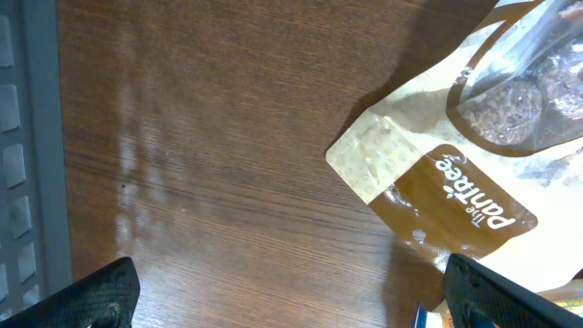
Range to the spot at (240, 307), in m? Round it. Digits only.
0.27
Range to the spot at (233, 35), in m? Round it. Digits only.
0.20
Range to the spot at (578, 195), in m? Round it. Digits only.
0.19
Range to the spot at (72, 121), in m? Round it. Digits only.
0.24
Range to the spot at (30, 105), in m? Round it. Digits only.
0.23
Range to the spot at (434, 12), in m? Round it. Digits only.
0.18
